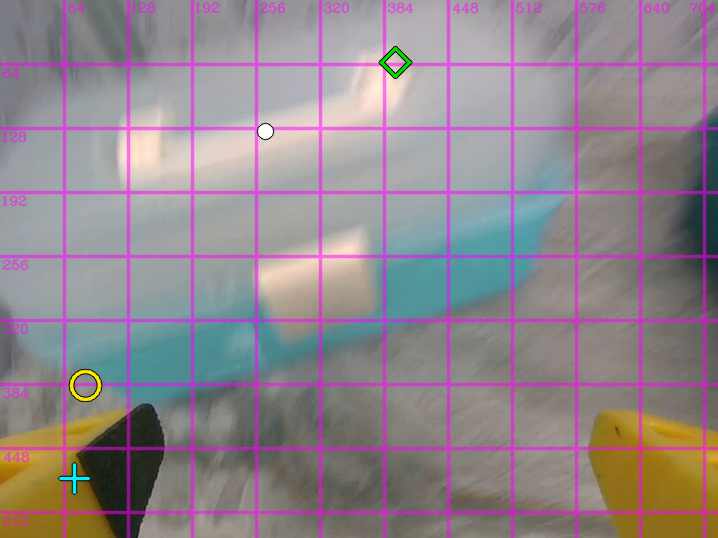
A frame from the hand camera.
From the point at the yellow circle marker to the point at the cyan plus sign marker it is 23.1 cm.
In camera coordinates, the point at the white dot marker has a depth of 18.3 cm.
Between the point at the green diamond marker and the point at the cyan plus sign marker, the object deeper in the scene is the point at the green diamond marker.
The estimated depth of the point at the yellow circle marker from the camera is 26.2 cm.
